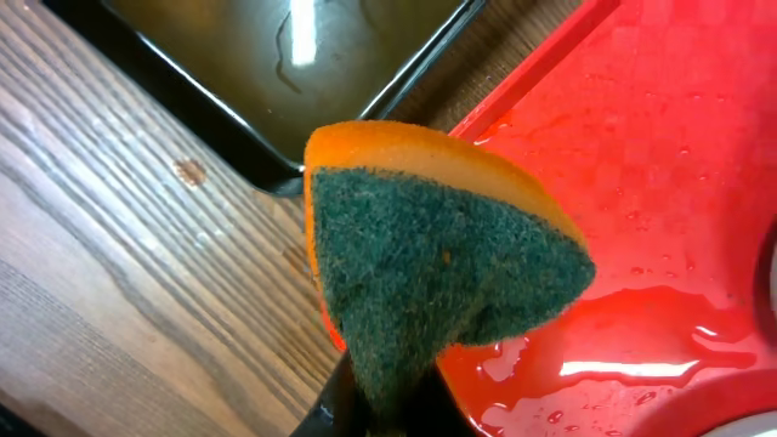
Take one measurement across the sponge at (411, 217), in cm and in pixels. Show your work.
Actual span ≈ 5.4 cm
Edge pixels: (351, 121), (490, 343)
Apparent span = sqrt((490 - 351)^2 + (343 - 121)^2) = 262 px
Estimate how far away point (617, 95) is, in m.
0.19
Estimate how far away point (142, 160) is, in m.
0.20
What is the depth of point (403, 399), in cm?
7.1
